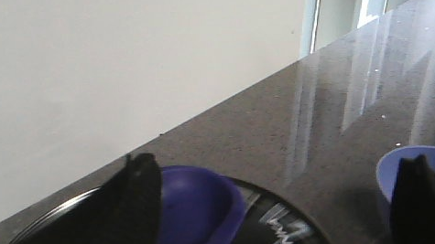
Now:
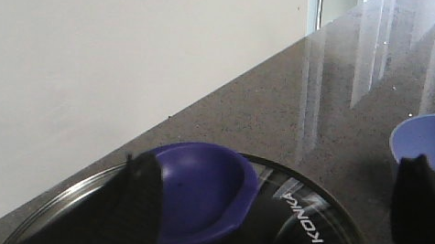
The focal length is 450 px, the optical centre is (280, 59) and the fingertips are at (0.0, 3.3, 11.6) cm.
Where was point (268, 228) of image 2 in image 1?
out of view
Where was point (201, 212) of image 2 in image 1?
[190, 235]
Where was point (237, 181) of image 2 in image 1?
[225, 206]
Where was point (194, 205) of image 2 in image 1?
[183, 227]
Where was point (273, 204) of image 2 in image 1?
[259, 229]
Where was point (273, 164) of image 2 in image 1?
[260, 190]
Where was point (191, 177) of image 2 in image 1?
[181, 200]
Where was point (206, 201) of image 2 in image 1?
[194, 224]
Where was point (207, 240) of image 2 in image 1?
out of view
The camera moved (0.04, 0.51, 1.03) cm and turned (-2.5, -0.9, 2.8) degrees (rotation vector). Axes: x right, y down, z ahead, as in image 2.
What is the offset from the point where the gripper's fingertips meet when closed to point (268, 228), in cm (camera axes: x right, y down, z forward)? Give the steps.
In image 1: out of view, so can't triangulate
Estimated depth ≈ 21.8 cm
Right of the camera = (x - centre x) * depth / focal length = (268 - 280) * 21.8 / 450 = -0.6 cm
Down from the camera = (y - centre y) * depth / focal length = (228 - 59) * 21.8 / 450 = 8.2 cm
From the fingertips = (right, down, depth) - fingertips = (-0.6, 8.2, 21.8) - (0.0, 3.3, 11.6) = (-0.6, 4.9, 10.2) cm
Between the fingers? no
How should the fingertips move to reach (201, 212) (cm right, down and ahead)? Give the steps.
In image 1: (190, 235)
Lens distortion: small
With the camera's turn undone = (190, 235) rotated by (2.5, 0.9, -2.8) degrees = (207, 216)
Parallax in x = 207 - 201 = 6 px, too small to triangulate
Estimated depth ≈ 18.5 cm
Right of the camera = (x - centre x) * depth / focal length = (201 - 280) * 18.5 / 450 = -3.2 cm
Down from the camera = (y - centre y) * depth / focal length = (212 - 59) * 18.5 / 450 = 6.3 cm
From the fingertips = (right, down, depth) - fingertips = (-3.2, 6.3, 18.5) - (0.0, 3.3, 11.6) = (-3.2, 3.0, 6.9) cm
Between the fingers? no
